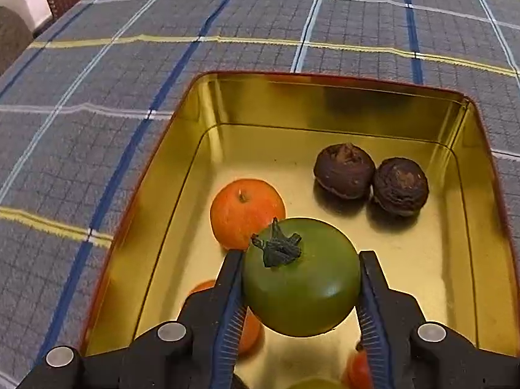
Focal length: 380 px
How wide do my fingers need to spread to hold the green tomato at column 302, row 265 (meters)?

approx. 0.032 m

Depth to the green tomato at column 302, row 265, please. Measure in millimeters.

approx. 97 mm

